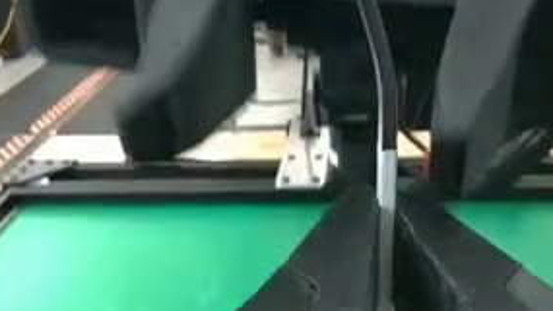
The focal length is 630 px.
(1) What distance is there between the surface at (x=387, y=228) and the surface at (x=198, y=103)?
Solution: Around 4.3 cm.
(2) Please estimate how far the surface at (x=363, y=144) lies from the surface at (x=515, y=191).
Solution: Around 16.5 cm.
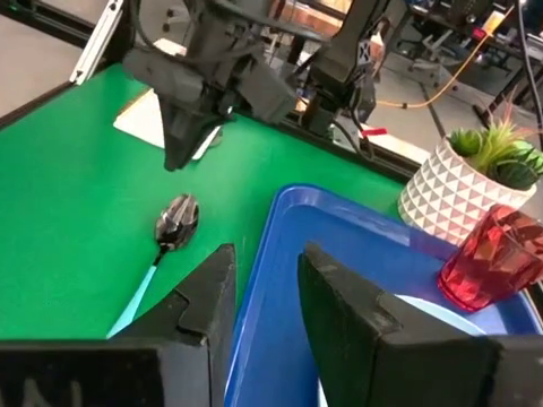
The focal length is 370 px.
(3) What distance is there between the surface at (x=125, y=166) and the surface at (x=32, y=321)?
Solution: Around 21.1 cm.
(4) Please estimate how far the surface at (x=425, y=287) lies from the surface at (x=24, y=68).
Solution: Around 228.3 cm.
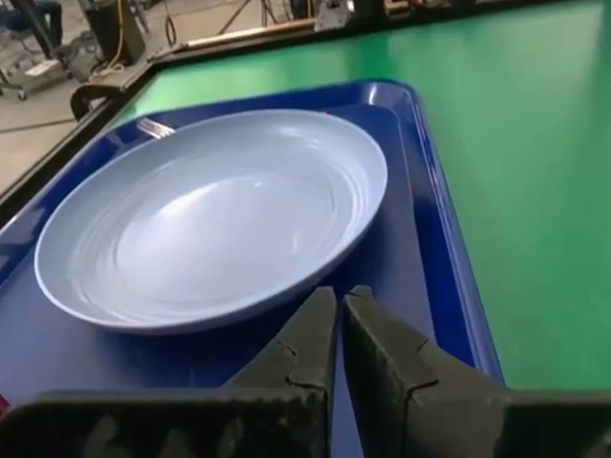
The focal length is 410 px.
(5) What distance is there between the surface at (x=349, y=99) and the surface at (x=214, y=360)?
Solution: Around 30.2 cm.
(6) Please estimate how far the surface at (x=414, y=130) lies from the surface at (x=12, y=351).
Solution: Around 32.4 cm.
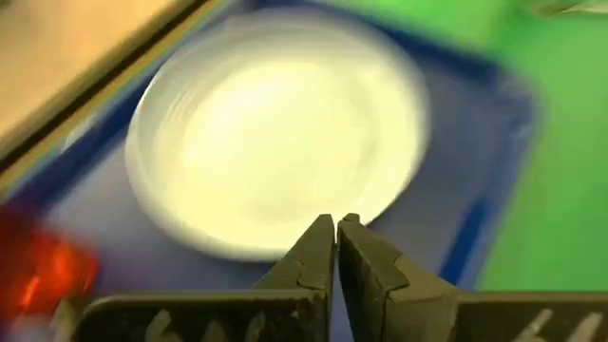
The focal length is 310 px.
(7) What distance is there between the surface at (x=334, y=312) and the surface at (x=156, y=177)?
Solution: Around 17.5 cm.
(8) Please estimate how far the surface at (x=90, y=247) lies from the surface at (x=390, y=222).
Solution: Around 25.3 cm.
